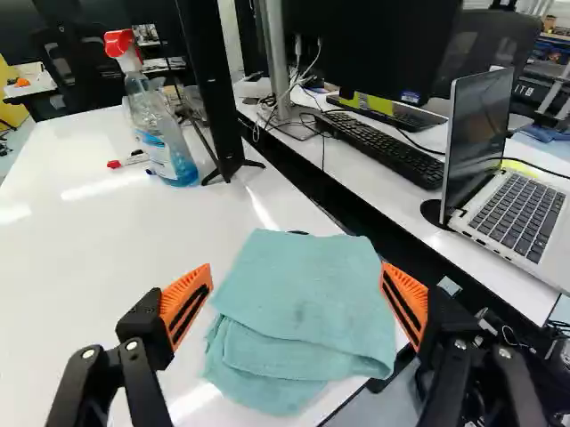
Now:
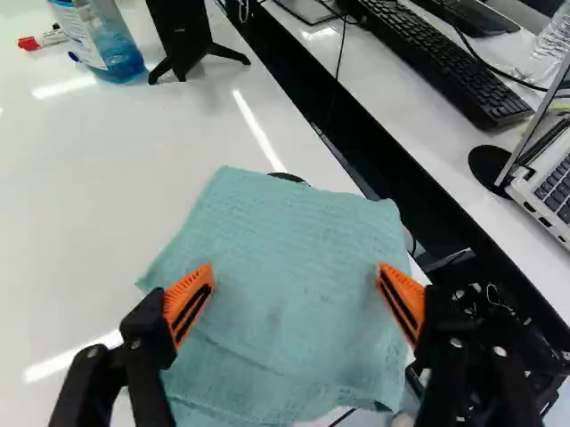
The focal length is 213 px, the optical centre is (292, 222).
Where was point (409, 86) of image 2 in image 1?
[372, 169]
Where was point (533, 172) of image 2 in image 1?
[466, 211]
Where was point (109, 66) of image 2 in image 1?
[179, 177]
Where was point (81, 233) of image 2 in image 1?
[165, 279]
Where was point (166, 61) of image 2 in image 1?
[215, 171]
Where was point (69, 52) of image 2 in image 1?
[147, 169]
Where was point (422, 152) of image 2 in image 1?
[387, 208]
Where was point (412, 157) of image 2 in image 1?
[381, 212]
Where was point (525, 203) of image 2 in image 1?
[463, 232]
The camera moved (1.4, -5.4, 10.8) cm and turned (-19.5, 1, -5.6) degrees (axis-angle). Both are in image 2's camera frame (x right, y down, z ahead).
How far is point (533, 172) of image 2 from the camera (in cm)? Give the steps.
In image 1: (466, 211)
Lens distortion: too large to triangulate
Depth by eye ≈ 25.6 cm
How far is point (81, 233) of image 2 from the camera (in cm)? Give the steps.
In image 1: (165, 279)
Lens distortion: small
Corrected for the turn = (165, 279) rotated by (19.5, -1, 5.6) degrees = (161, 193)
Parallax in x = 161 - 81 = 80 px
Pixels from centre = 161 - 292 = -131 px
Depth = (focal length * move right - pixels from centre * move ahead) / parallax = (213 * 1.4 - (-131) * 10.8) / 80 = (298.2 - (-1414.8)) / 80 = 1713 / 80 = 21.4 cm
